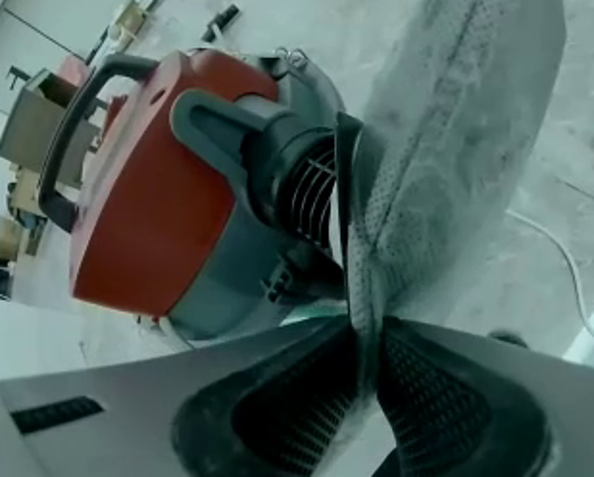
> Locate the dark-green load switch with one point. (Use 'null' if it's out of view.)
null
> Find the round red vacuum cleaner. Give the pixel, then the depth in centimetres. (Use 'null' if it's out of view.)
(143, 191), 14.2 centimetres
